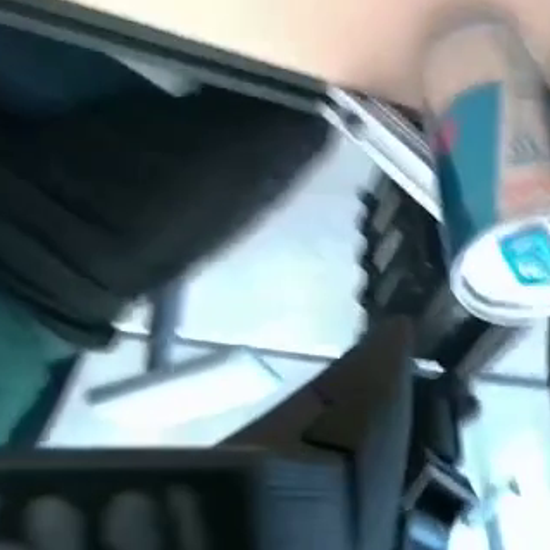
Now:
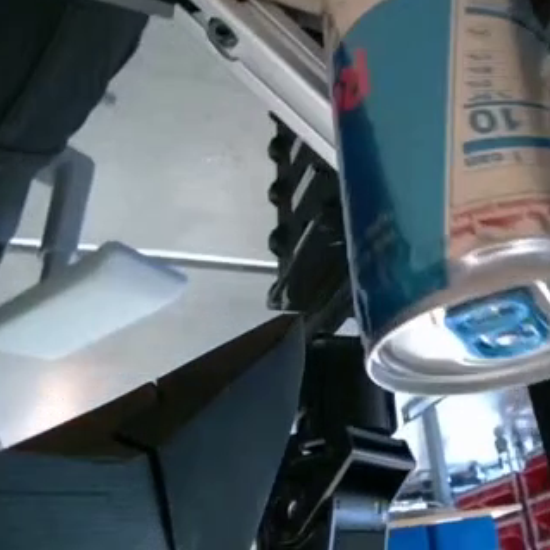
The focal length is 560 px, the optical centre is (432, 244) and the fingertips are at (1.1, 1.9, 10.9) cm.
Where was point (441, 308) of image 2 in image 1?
[495, 239]
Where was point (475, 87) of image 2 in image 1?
[513, 131]
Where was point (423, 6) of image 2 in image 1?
[487, 94]
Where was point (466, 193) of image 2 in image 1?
[508, 180]
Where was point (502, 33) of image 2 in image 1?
[536, 105]
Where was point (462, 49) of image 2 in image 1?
[507, 113]
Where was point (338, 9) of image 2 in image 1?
[436, 100]
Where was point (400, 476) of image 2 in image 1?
[460, 505]
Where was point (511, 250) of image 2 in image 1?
[531, 206]
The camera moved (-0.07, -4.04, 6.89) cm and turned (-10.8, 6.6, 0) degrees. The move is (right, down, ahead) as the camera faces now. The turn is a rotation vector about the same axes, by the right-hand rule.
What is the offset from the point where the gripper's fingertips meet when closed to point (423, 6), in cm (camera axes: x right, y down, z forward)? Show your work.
In image 1: (487, 94)
Lens distortion: small
Without the rotation = (487, 94) rotated by (10.8, -6.6, 0) degrees = (424, -26)
Shift in y = -26 - 6 = -32 px
Pixels from centre = -26 - 244 = -270 px
Depth = (focal length * move down - pixels from centre * move ahead) / shift = (560 * (-4.04) - (-270) * 6.89) / (-32) = (-2262.4 - (-1860.3)) / (-32) = -402.1 / (-32) = 12.6 cm
Right of the camera = (x - centre x) * depth / focal length = (423 - 432) * 12.6 / 560 = -0.2 cm
Down from the camera = (y - centre y) * depth / focal length = (6 - 244) * 12.6 / 560 = -5.4 cm
From the fingertips = (right, down, depth) - fingertips = (-0.2, -5.4, 12.6) - (1.1, 1.9, 10.9) = (-1.3, -7.3, 1.7) cm
Is that point where the fingertips would close? no
